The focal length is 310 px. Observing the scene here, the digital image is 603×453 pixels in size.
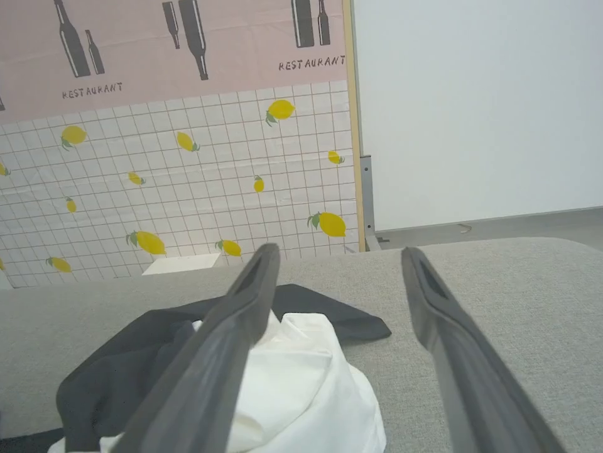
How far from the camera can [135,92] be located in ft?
2.779

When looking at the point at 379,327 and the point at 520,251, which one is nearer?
the point at 379,327

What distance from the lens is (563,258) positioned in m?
0.386

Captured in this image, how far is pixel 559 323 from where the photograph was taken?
0.279 m

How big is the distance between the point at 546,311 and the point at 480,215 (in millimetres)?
922

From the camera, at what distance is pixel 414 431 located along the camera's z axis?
8.34 inches

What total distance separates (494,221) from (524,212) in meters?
0.107

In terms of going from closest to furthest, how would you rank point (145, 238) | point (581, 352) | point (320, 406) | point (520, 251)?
1. point (320, 406)
2. point (581, 352)
3. point (520, 251)
4. point (145, 238)

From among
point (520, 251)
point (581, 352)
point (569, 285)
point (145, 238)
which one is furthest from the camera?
point (145, 238)

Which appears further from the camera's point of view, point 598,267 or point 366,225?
point 366,225

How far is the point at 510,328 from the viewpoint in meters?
0.283

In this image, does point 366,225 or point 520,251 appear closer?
point 520,251

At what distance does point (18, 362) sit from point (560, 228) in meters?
1.528

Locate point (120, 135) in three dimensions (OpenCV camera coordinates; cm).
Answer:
(-50.0, -25.3, 89.5)

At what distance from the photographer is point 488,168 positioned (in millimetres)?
1035

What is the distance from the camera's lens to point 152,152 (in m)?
0.909

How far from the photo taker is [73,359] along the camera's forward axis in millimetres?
337

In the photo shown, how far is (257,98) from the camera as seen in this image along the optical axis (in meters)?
0.835

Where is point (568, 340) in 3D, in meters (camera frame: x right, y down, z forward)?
(0.246, 0.105, 0.259)

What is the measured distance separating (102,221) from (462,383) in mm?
1148

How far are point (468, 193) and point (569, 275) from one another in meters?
0.800

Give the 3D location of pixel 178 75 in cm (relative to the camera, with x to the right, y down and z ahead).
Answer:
(-31.8, -39.4, 82.6)

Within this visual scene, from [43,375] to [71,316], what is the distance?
112mm
